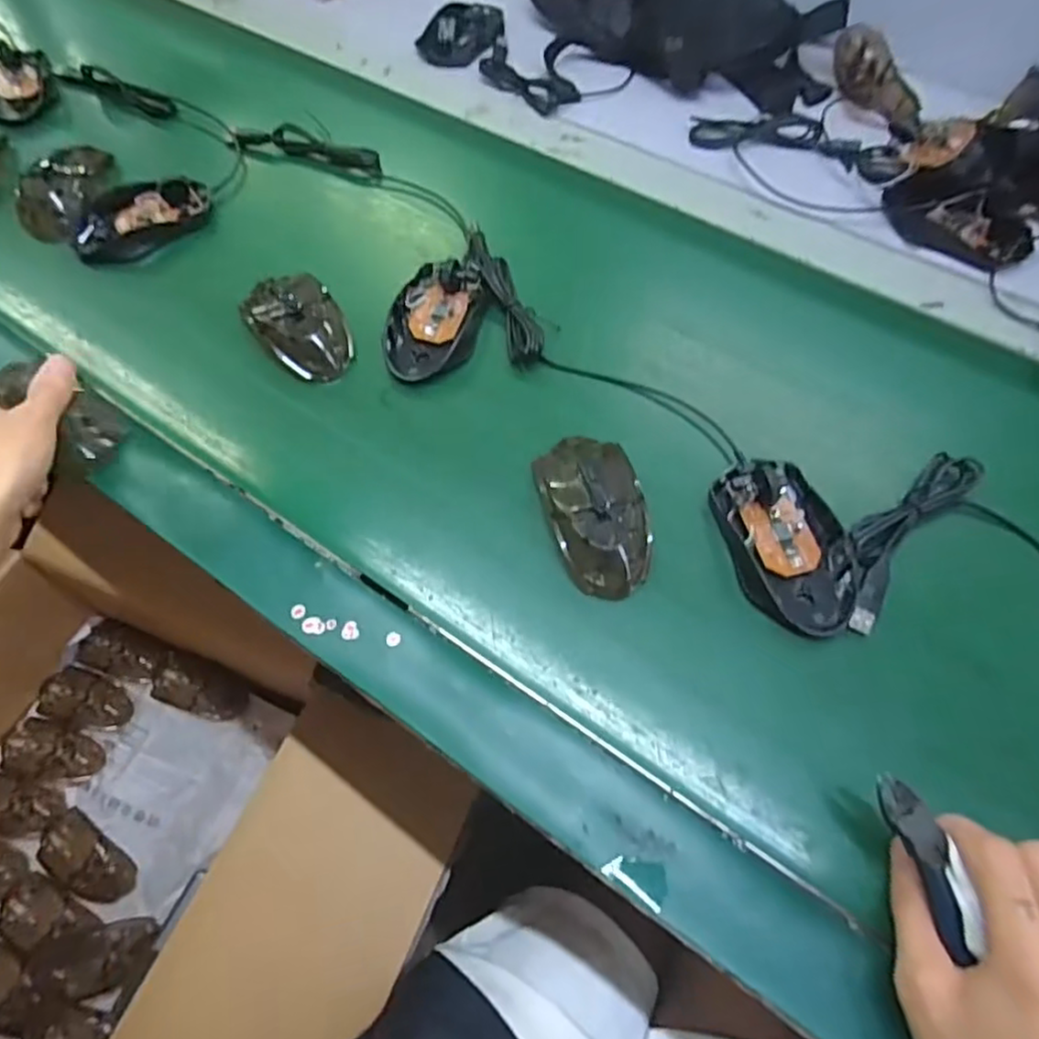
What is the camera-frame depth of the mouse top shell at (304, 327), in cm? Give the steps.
Opposite edges: (262, 280), (342, 376)
Actual size parallel to the image plane: about 9.2 cm
Apparent size = sqrt((342 - 262)^2 + (376 - 280)^2) = 125 px
Focal length: about 680 px
Distance from the camera = focal length * actual size / apparent size = 680 * 9.2 / 125 = 50.0 cm
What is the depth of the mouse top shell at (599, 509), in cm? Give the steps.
Opposite edges: (566, 437), (624, 599)
Actual size parallel to the image plane: about 10.7 cm
Apparent size = sqrt((624 - 566)^2 + (599 - 437)^2) = 172 px
Distance from the camera = focal length * actual size / apparent size = 680 * 10.7 / 172 = 42.3 cm
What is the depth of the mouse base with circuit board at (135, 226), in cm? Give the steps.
Opposite edges: (74, 250), (204, 185)
Actual size parallel to the image plane: about 12.1 cm
Apparent size = sqrt((204 - 74)^2 + (250 - 185)^2) = 145 px
Distance from the camera = focal length * actual size / apparent size = 680 * 12.1 / 145 = 56.7 cm
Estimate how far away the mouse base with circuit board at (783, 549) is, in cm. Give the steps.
Opposite edges: (754, 460), (824, 639)
Actual size parallel to the image plane: about 11.5 cm
Apparent size = sqrt((824 - 754)^2 + (639 - 460)^2) = 192 px
Distance from the camera = focal length * actual size / apparent size = 680 * 11.5 / 192 = 40.7 cm
